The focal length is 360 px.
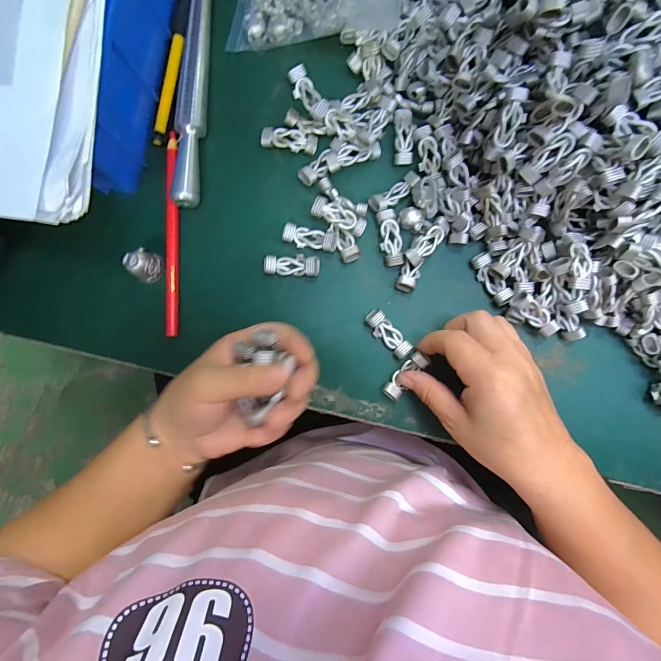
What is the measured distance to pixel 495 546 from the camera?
21.0 cm

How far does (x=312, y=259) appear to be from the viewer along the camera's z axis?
29.1 cm

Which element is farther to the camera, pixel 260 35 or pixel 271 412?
pixel 260 35

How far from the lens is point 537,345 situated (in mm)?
300

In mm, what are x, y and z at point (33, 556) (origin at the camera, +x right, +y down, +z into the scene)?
(-180, 137, 218)

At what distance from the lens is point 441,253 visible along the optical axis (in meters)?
0.302

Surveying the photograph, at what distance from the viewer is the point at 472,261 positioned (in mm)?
298

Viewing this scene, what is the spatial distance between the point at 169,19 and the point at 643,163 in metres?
0.377

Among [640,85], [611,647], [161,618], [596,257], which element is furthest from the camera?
[596,257]

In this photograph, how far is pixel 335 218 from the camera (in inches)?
11.45

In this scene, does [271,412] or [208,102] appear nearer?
[271,412]

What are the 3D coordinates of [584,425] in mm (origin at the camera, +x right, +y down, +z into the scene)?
(210, 79, 297)

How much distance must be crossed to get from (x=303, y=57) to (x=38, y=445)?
1305 millimetres

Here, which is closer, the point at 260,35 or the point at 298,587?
the point at 298,587

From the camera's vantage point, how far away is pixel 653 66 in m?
0.237

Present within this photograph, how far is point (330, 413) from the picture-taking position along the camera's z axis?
0.985ft

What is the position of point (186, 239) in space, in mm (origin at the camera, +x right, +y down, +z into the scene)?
(-121, -76, 302)

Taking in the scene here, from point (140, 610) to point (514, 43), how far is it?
0.400m

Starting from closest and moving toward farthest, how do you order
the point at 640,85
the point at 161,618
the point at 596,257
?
the point at 161,618
the point at 640,85
the point at 596,257

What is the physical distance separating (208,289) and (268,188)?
0.323 ft

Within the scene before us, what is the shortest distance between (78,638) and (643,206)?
0.388 metres

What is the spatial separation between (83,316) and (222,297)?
0.114 meters

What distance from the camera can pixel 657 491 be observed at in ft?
0.960
